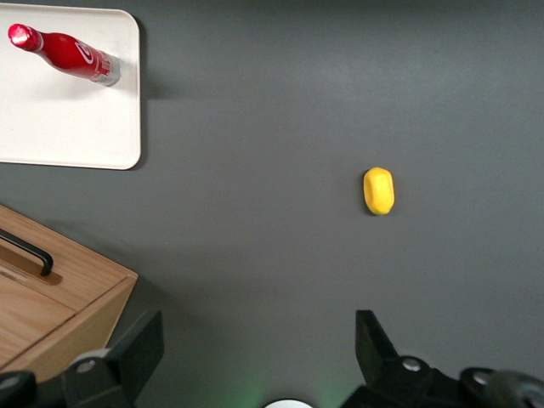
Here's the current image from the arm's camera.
The z-distance from the camera to the pale tray at column 59, row 127 is 58.6 cm.
Measured point to point, the coke bottle at column 64, row 57 and the surface at column 225, row 348 are 56.7 cm apart.
The surface at column 327, row 105 and the pale tray at column 59, row 127 are 48.1 cm apart.
The coke bottle at column 64, row 57 is at a depth of 44.2 cm.
Looking through the camera, the surface at column 301, row 14 is about 54.1 cm away.
